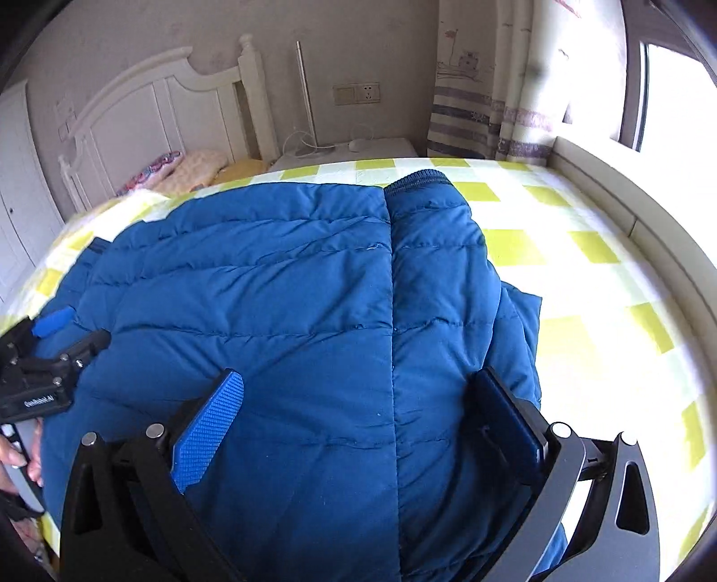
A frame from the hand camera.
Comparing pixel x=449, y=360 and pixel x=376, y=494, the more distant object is pixel x=449, y=360.
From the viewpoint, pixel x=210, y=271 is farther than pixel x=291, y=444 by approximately 2.3 inches.
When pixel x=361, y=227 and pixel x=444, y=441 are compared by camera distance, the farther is pixel x=361, y=227.
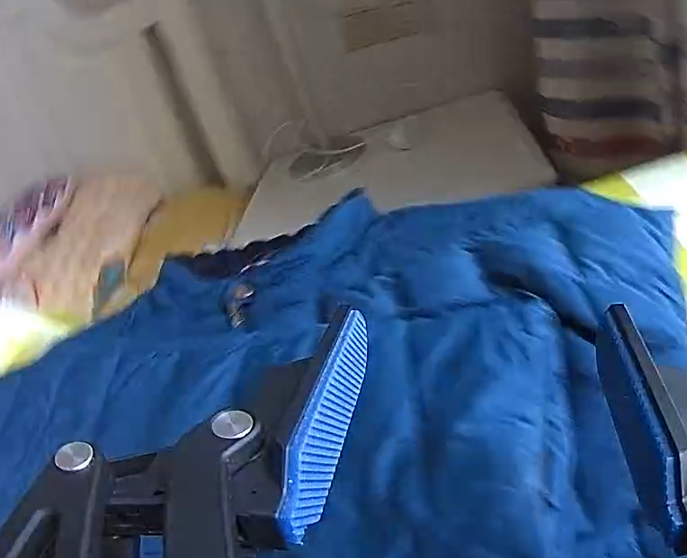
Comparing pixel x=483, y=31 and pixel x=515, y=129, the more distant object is pixel x=483, y=31.
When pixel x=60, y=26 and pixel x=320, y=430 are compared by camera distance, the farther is pixel x=60, y=26.
